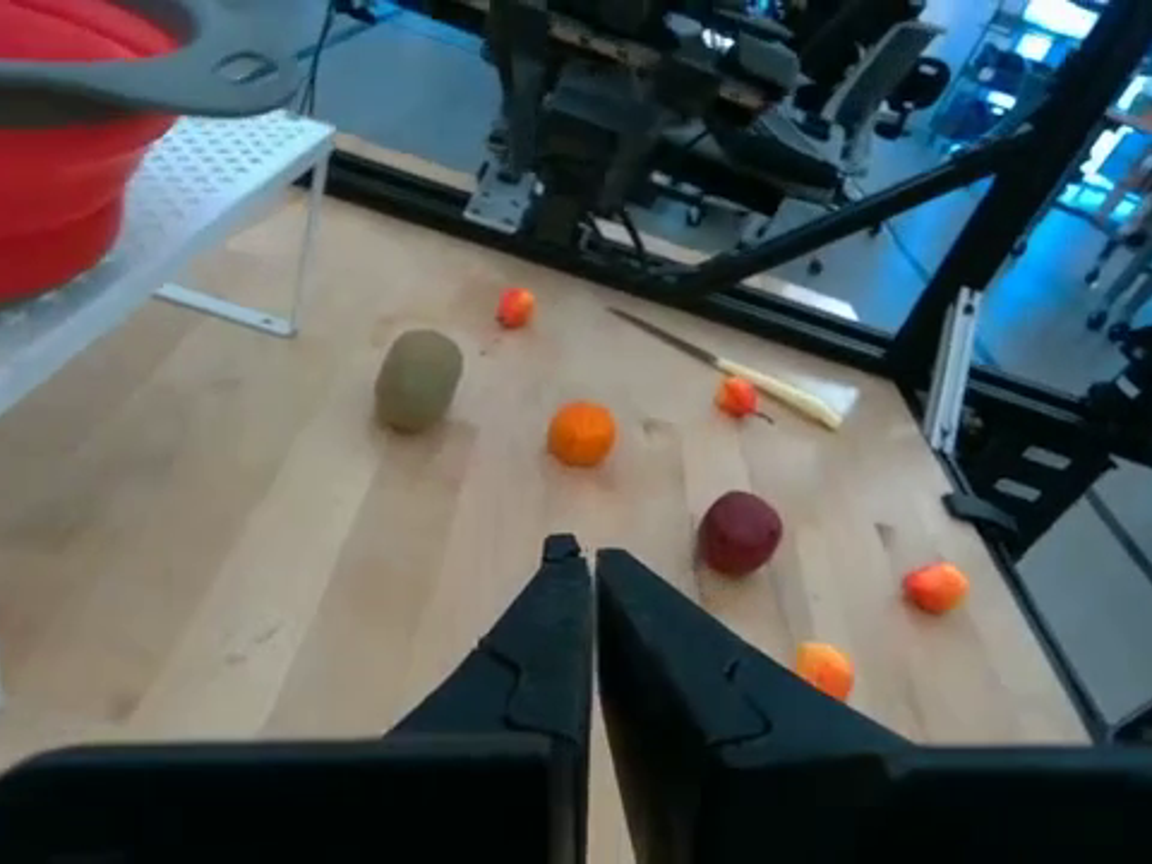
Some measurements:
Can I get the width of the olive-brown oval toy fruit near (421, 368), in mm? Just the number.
43
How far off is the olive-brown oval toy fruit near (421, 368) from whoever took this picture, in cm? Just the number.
45.5
